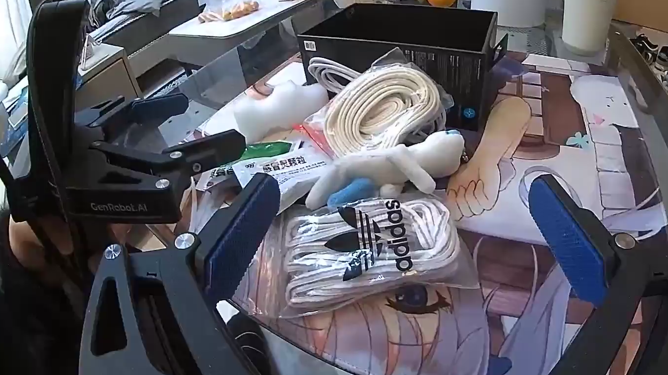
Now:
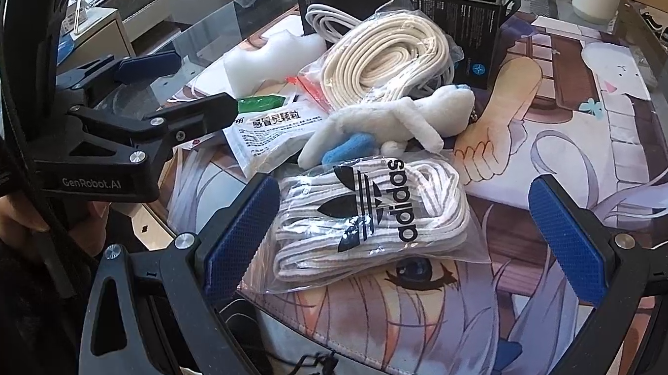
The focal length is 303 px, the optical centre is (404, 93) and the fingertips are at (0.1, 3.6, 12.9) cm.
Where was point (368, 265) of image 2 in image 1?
[370, 292]
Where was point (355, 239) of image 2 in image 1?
[358, 269]
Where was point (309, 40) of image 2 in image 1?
[312, 89]
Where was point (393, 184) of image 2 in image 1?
[390, 221]
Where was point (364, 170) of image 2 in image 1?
[364, 210]
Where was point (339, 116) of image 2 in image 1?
[342, 163]
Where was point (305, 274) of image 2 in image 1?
[314, 300]
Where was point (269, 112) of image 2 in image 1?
[277, 157]
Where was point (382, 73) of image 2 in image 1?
[379, 122]
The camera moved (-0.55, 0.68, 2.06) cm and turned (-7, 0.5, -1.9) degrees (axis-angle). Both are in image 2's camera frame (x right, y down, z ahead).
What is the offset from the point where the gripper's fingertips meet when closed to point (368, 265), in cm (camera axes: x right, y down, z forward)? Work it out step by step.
In image 1: (370, 292)
Lens distortion: too large to triangulate
Depth by eye ≈ 12.0 cm
Right of the camera ≈ -1.6 cm
Down from the camera ≈ 7.7 cm
From the fingertips = (right, down, depth) − fingertips = (-1.6, 7.7, 12.0) − (0.1, 3.6, 12.9) = (-1.7, 4.1, -0.9) cm
Between the fingers? no
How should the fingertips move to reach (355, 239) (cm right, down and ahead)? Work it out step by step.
In image 1: (358, 269)
Lens distortion: too large to triangulate
Depth by eye ≈ 12.2 cm
Right of the camera ≈ -2.2 cm
Down from the camera ≈ 6.5 cm
From the fingertips = (right, down, depth) − fingertips = (-2.2, 6.5, 12.2) − (0.1, 3.6, 12.9) = (-2.3, 2.9, -0.7) cm
Between the fingers? no
